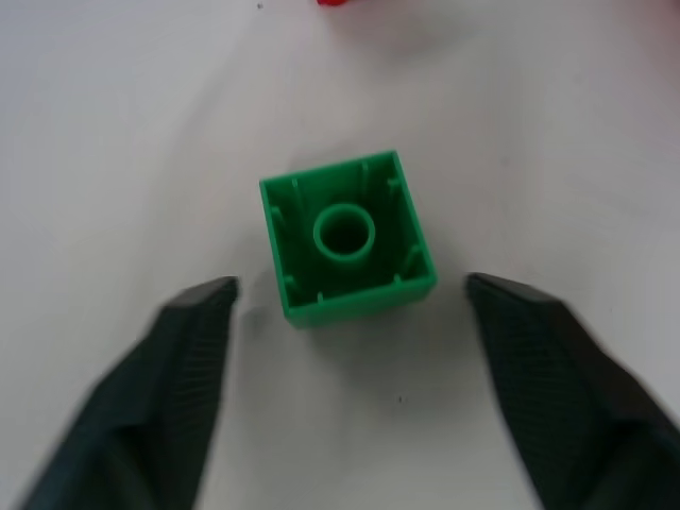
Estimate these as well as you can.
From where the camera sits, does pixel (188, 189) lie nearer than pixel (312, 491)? No.
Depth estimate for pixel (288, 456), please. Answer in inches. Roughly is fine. The camera is 4 in from pixel (288, 456).
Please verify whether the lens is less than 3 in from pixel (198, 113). No.
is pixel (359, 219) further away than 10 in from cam No.
